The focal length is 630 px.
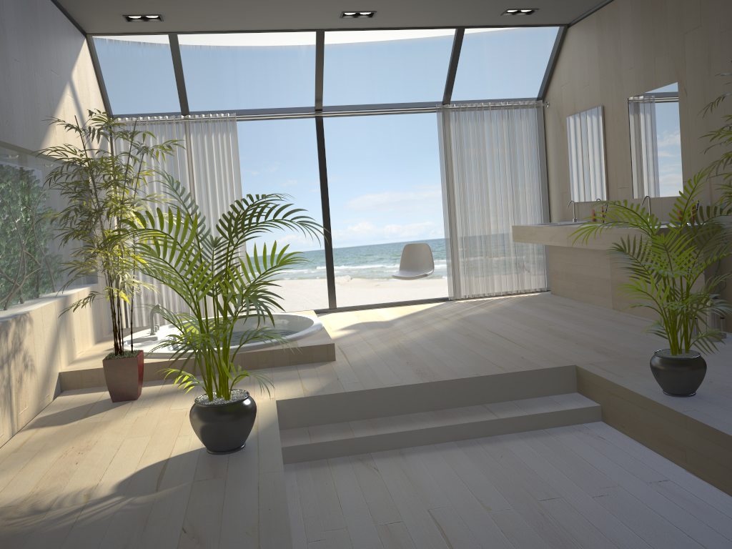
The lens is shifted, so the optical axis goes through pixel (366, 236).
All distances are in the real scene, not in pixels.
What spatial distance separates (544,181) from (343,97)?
10.7 metres

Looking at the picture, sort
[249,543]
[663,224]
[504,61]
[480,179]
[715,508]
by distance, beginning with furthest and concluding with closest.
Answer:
[504,61] > [480,179] > [663,224] > [715,508] > [249,543]

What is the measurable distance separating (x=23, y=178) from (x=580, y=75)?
4925 mm

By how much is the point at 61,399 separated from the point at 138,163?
285 centimetres

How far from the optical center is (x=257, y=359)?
14.3 ft

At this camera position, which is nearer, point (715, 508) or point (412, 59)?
point (715, 508)

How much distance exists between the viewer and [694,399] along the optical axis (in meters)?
3.10

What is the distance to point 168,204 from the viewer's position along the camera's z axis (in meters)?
6.23

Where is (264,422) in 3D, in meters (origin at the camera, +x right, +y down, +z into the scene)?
(-0.52, 0.94, 3.22)

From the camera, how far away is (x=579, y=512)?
8.53ft

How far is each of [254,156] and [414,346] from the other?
1257cm

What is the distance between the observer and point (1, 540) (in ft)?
7.07

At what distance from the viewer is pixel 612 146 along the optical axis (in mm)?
5715

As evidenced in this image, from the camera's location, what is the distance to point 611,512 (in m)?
2.58

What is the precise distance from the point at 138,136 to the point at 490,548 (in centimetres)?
515

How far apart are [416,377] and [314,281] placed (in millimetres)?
13157

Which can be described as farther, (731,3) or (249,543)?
(731,3)

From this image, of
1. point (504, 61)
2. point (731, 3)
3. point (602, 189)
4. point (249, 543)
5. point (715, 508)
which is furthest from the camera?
point (504, 61)

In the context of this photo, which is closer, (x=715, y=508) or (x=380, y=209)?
(x=715, y=508)

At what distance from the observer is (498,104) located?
6.80m

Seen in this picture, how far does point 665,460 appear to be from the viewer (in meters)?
3.04

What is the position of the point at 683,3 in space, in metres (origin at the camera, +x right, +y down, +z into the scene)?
(2.34, -1.72, 4.66)

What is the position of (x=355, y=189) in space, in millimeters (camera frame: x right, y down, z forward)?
(-278, -1271, 16950)
